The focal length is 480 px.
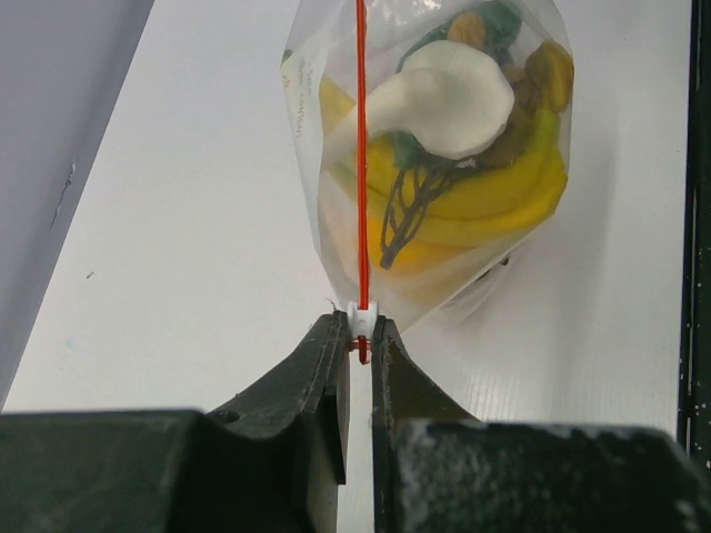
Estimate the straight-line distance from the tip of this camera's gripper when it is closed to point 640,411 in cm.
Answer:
28.2

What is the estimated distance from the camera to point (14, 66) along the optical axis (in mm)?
627

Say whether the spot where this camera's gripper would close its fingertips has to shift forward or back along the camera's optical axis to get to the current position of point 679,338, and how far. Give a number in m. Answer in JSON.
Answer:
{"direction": "forward", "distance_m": 0.184}

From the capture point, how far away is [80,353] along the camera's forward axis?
57.2cm

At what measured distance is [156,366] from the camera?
20.44 inches

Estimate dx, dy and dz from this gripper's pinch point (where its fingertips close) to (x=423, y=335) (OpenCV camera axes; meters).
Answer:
(0.057, 0.041, 0.262)

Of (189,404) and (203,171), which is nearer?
(189,404)

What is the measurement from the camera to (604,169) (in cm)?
39.3

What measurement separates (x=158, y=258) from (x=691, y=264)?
52.9 cm

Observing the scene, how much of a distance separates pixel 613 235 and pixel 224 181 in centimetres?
41.0

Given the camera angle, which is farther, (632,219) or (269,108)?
(269,108)

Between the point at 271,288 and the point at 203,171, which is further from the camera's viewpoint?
the point at 203,171

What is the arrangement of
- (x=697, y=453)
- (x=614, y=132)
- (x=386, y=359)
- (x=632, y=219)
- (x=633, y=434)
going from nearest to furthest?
(x=633, y=434) < (x=386, y=359) < (x=697, y=453) < (x=632, y=219) < (x=614, y=132)

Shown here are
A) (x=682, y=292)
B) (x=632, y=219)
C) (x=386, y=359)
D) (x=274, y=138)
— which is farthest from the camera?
(x=274, y=138)

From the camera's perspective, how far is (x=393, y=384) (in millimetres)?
89

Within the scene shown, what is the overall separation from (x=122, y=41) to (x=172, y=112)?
0.691 feet

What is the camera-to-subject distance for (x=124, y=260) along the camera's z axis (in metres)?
0.590

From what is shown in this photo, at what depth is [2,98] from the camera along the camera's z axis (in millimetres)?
618

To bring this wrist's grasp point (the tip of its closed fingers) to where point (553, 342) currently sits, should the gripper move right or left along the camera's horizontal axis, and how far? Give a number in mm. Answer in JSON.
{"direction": "right", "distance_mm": 152}

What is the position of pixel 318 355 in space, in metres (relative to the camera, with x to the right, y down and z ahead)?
(-0.008, 0.020, 0.106)

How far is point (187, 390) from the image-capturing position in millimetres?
494

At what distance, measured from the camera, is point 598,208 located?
0.385 meters

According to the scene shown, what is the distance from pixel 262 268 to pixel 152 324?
14.7 centimetres

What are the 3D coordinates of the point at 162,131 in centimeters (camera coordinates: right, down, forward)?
(-25.0, -17.6, 63.9)

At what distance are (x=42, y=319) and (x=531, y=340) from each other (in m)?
0.585

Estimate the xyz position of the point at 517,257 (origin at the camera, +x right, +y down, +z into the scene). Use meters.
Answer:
(0.136, -0.008, 0.399)

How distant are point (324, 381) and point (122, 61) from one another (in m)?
0.801
